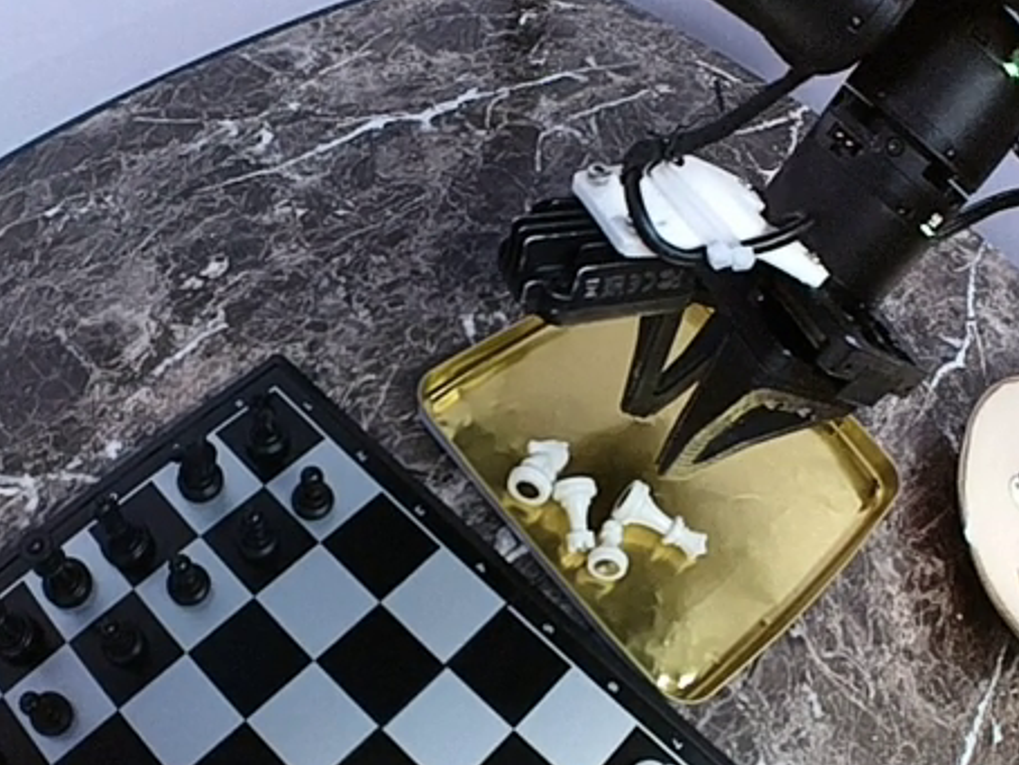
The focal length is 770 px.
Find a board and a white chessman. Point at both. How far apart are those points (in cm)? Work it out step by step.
Board: pixel (371, 689), depth ≈ 25.2 cm
White chessman: pixel (546, 456), depth ≈ 31.3 cm
Difference across the image ≈ 10.4 cm
Depth difference = 31.3 − 25.2 = 6.1 cm
Distance = √(difference across the image² + depth difference²) = √(10.4² + 6.1²) = 12.1 cm
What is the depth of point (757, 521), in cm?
31.6
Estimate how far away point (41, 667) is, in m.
0.242
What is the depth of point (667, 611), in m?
0.291
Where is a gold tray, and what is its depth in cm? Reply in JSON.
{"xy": [786, 510], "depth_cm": 32.1}
